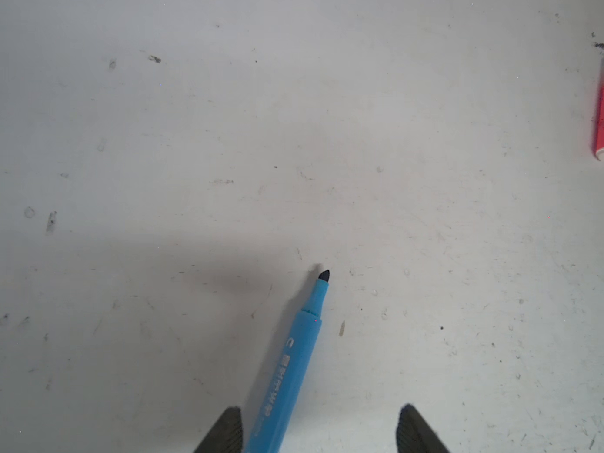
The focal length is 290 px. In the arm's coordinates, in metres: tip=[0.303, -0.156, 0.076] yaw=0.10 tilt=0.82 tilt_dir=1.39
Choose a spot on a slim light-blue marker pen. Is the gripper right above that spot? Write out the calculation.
Slim light-blue marker pen: at (287, 380)
Where the gripper would land: (287, 396)
Offset right in the image ≈ 0.000 m
Offset up in the image ≈ 0.007 m
Image right, in the arm's axes = (cos(yaw), sin(yaw)) = (cos(0.10), sin(0.10)) = (0.995, 0.100)
Image up, in the arm's axes = (-sin(yaw), cos(yaw)) = (-0.100, 0.995)
Move = offset right × image right + offset up × image up = 0.000 × (0.995, 0.100) + 0.007 × (-0.100, 0.995) = (-0.001, 0.007) m
Goal = tip + move = (0.303, -0.156) + (-0.001, 0.007) = (0.302, -0.149) m
Distance to move = √((-0.001)² + 0.007²) = 0.007 m
Lined up (within 0.02 m)? 0.007 < 0.02, so yes
